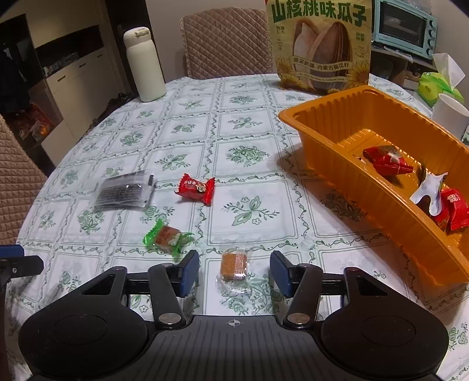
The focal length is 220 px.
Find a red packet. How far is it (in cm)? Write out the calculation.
Location: (191, 188)
Edge pixels: (180, 180), (213, 192)
Apparent size = sqrt((213 - 180)^2 + (192 - 180)^2) = 35 px
Physical size ≈ 3.8 cm
Depth = focal length * physical size / apparent size = 220 * 3.8 / 35 = 23.9 cm
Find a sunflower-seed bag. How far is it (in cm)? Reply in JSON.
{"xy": [321, 41], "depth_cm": 29.1}
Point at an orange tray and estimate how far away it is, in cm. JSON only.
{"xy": [336, 126], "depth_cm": 25.8}
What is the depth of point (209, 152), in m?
0.29
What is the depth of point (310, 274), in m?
0.08
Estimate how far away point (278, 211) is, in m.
0.21
